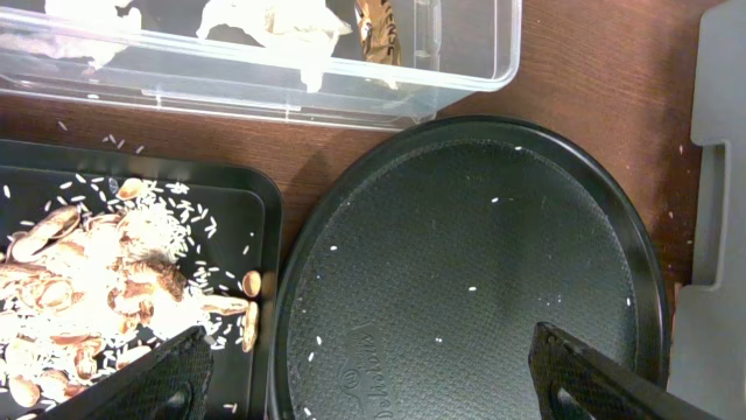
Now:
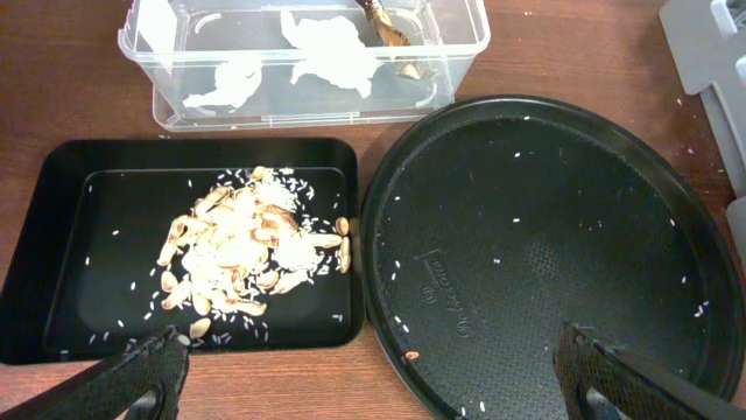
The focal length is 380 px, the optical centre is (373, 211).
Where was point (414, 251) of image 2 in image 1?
[342, 323]
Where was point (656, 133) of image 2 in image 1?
[647, 187]
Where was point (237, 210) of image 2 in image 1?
[89, 254]
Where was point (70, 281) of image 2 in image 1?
out of view
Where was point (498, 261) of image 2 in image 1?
[440, 340]
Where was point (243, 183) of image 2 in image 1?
[103, 201]
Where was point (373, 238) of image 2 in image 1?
[292, 304]
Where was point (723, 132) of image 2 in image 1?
[710, 201]
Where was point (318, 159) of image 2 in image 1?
[228, 179]
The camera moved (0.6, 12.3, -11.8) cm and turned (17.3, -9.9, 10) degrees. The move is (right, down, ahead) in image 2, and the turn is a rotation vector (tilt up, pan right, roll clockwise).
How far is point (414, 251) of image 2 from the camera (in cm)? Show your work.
Same point in image 1: (342, 323)
Lens distortion: small
Without the rotation = (342, 323) rotated by (-17.3, 9.9, -10) degrees = (443, 464)
Shift in y = 464 − 251 = 213 px
Pixels from centre = 464 − 211 = 253 px
Depth = (focal length × move down − pixels from centre × move ahead) ÷ shift = (380 × 12.3 − 253 × (-11.8)) ÷ 213 = (4674 − (-2985.4)) ÷ 213 = 7659.4 ÷ 213 = 36.0 cm
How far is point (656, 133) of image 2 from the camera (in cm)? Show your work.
Same point in image 1: (647, 187)
Lens distortion: small
Without the rotation = (647, 187) rotated by (-17.3, 9.9, -10) degrees = (765, 246)
Shift in y = 246 − 133 = 113 px
Pixels from centre = 246 − 211 = 35 px
Depth = (focal length × move down − pixels from centre × move ahead) ÷ shift = (380 × 12.3 − 35 × (-11.8)) ÷ 113 = (4674 − (-413)) ÷ 113 = 5087 ÷ 113 = 45.0 cm
